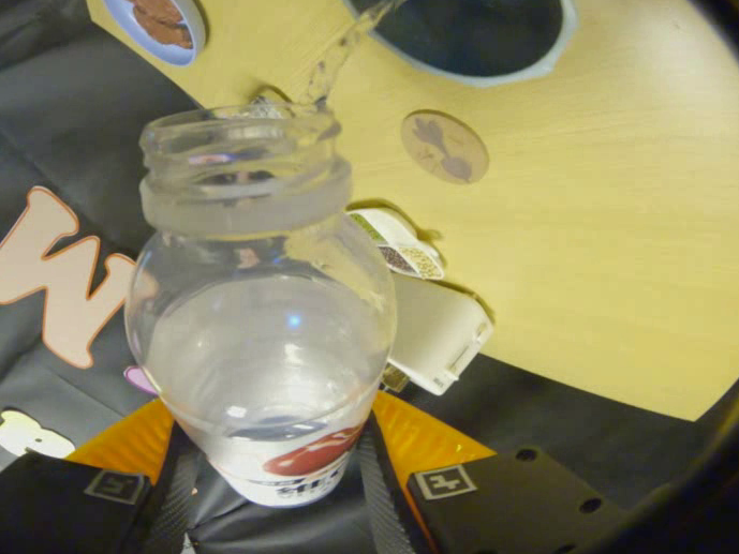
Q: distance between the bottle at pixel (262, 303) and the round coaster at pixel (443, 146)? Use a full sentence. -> The straight-line distance between the bottle at pixel (262, 303) and the round coaster at pixel (443, 146) is 28.5 centimetres.
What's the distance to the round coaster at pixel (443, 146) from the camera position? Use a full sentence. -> Relative to the camera, the round coaster at pixel (443, 146) sits at a depth of 29.9 centimetres.
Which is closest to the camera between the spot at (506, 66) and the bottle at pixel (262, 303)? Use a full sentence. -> The nearer to the camera, of the spot at (506, 66) and the bottle at pixel (262, 303), is the bottle at pixel (262, 303).
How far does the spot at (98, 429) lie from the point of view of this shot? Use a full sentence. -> The depth of the spot at (98, 429) is 58.6 centimetres.
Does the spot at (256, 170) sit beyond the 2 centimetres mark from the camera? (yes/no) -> yes
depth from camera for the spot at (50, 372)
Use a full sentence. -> From where the picture was taken, the spot at (50, 372) is about 50.6 centimetres away.
